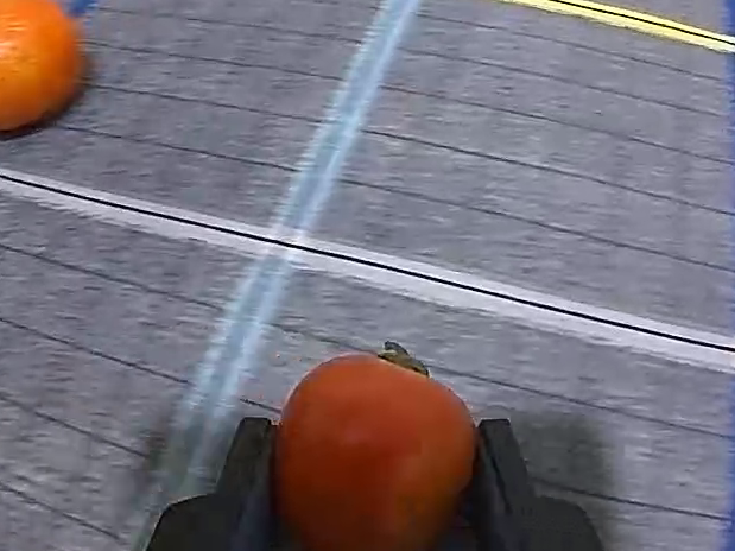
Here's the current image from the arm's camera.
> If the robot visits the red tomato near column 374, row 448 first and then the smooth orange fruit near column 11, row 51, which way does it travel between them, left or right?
Left
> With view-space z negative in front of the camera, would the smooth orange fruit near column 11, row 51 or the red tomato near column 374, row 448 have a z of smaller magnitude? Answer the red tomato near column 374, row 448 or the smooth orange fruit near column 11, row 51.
The red tomato
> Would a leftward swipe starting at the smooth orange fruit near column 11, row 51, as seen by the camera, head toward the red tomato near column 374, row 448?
No
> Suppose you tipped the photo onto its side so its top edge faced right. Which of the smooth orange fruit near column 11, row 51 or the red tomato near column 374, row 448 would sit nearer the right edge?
The smooth orange fruit
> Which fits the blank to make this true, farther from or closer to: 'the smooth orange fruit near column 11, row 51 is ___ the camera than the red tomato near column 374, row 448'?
Farther from
